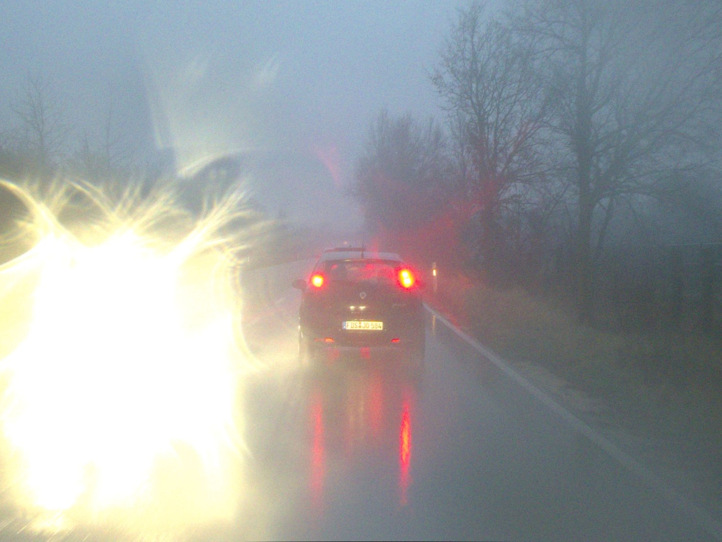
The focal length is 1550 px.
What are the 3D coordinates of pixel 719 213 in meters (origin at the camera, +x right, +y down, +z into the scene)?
(7.37, -1.17, 31.69)

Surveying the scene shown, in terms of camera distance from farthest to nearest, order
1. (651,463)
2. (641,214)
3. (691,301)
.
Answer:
(641,214) → (691,301) → (651,463)

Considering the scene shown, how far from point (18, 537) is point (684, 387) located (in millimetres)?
9534

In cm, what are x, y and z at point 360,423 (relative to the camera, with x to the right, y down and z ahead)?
(-1, 189, 1925)

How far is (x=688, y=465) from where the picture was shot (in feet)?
37.6

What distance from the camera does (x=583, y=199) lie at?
34.4 m

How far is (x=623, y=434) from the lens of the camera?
1306cm

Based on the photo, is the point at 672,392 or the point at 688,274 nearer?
the point at 672,392

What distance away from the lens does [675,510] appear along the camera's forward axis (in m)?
9.47

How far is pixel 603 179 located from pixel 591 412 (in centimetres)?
2004

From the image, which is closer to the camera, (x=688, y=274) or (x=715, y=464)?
(x=715, y=464)

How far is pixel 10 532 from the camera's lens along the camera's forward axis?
8151 millimetres

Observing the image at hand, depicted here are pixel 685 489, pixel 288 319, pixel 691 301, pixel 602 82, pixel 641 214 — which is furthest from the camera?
pixel 641 214

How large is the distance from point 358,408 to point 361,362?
0.56 metres

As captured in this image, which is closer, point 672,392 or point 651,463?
point 651,463

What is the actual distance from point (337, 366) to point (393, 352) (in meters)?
0.71

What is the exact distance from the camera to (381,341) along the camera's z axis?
19.2 m

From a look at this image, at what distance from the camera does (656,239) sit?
32.8 m

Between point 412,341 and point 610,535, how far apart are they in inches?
449

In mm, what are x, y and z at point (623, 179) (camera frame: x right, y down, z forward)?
(5893, -2045, 34606)

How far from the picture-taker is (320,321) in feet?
62.6

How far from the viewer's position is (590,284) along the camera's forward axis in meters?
34.6

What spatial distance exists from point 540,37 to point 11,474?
2519cm
